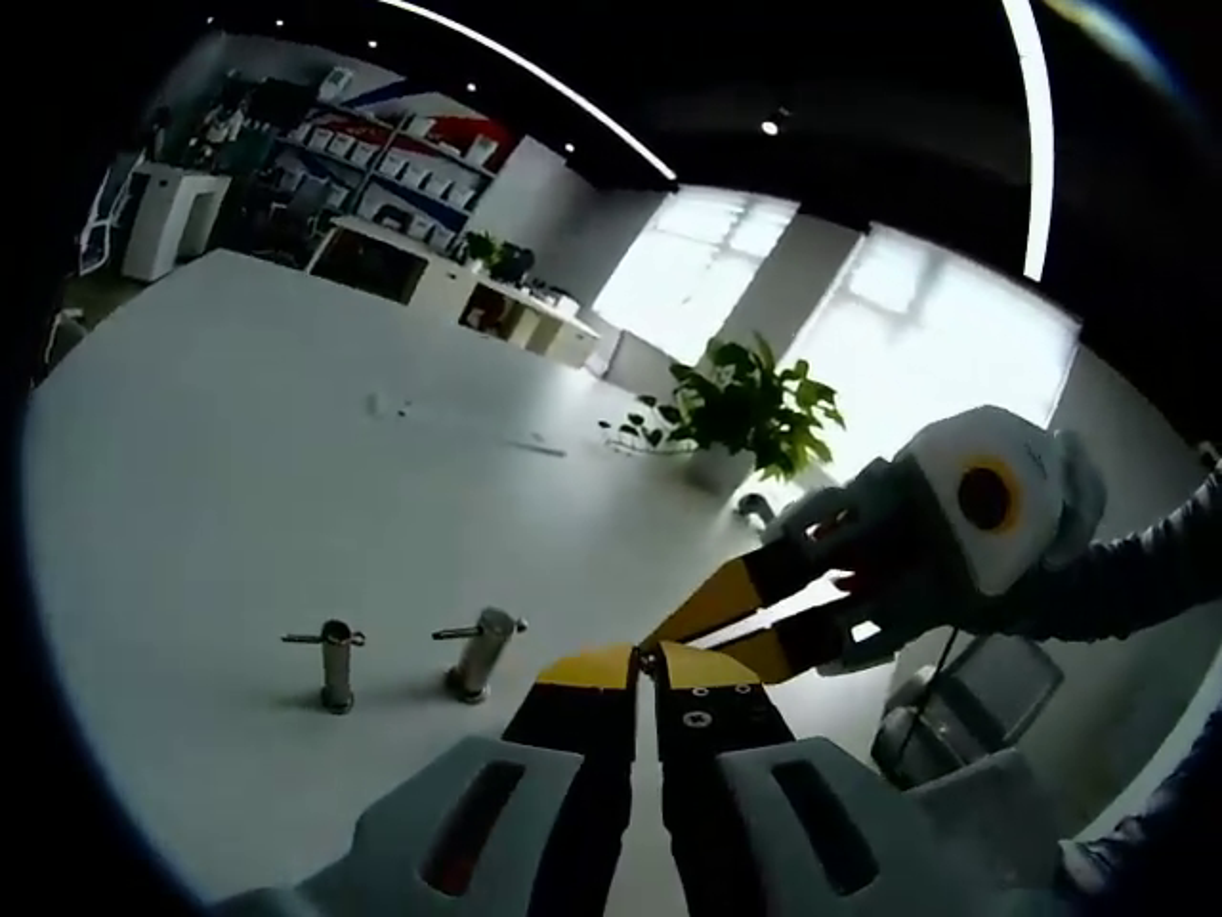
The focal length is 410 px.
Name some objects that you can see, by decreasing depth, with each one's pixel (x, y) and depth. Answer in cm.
1. shelving unit: [417, 201], 325.8 cm
2. white cabinet: [564, 342], 313.0 cm
3. green potted plant: [482, 249], 259.6 cm
4. white cabinet: [443, 289], 226.0 cm
5. green potted plant: [739, 415], 82.2 cm

